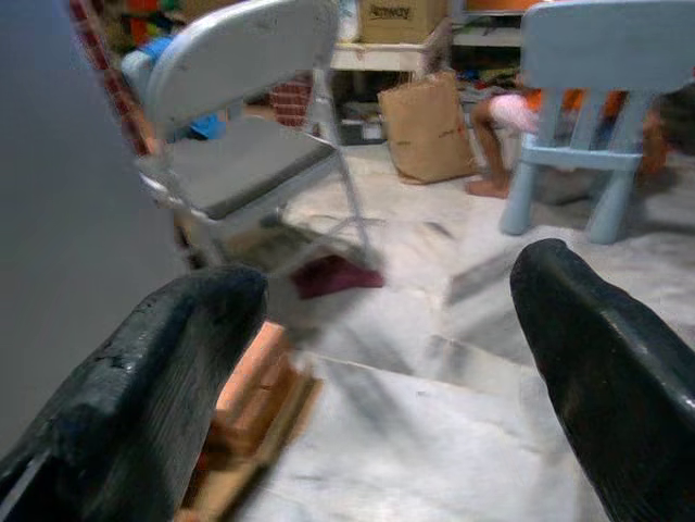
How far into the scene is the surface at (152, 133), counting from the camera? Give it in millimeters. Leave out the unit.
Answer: 707
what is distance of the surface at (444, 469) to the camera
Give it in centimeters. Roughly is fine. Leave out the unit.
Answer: 80
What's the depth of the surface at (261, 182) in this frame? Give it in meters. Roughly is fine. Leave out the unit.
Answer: 0.90
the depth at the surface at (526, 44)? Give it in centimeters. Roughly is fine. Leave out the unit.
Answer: 93
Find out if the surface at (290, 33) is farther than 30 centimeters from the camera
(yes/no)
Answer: yes
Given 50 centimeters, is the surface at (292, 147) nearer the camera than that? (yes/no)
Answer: no
